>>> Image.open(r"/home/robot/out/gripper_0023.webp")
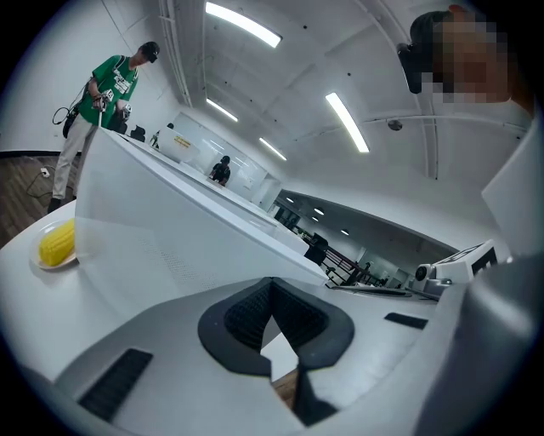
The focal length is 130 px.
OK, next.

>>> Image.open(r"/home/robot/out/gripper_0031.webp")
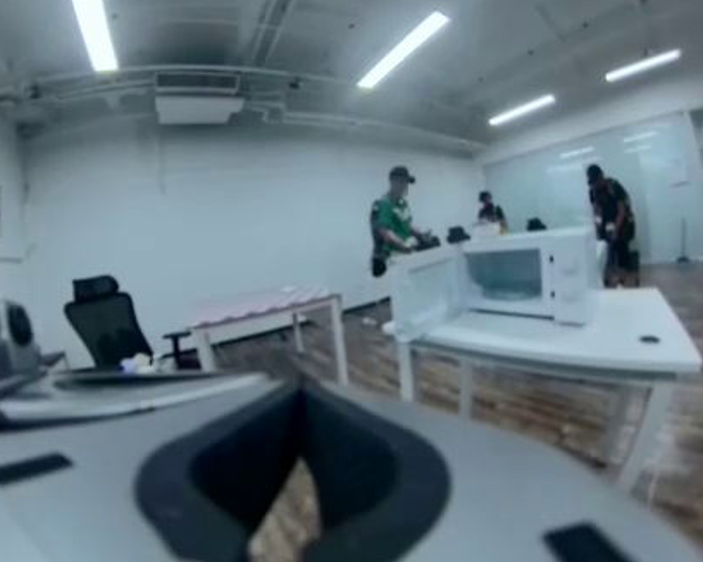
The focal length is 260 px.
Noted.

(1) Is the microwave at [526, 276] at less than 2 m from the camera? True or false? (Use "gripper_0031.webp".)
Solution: True
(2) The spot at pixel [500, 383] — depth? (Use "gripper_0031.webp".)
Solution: 1.72 m
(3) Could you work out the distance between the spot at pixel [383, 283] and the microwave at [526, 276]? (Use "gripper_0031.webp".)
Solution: 3.32 m
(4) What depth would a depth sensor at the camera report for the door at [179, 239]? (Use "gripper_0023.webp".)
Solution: 0.10 m
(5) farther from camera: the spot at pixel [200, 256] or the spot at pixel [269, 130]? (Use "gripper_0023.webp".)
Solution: The spot at pixel [269, 130]
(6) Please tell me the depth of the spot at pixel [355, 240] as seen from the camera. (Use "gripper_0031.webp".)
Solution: 3.99 m
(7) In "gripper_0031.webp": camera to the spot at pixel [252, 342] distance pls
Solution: 3.02 m
